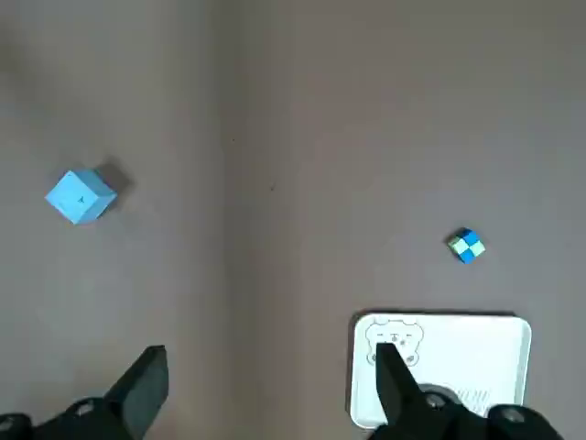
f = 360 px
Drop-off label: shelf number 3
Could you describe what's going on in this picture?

A plain grey-brown surface holds a light blue cube on the left, a small checkered cube on the right, and a white tray with a cartoon animal face near the bottom. Two black gripper fingers reach in from the bottom edge, one of them over the tray.

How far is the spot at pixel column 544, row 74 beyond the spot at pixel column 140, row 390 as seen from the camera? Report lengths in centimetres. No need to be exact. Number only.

44

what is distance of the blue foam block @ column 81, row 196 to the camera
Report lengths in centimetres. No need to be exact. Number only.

54

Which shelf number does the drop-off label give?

The label gives shelf number 3.

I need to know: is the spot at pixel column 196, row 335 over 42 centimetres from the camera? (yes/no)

yes

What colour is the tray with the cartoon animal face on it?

The tray is white.

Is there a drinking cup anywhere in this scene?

No, there isn't one.

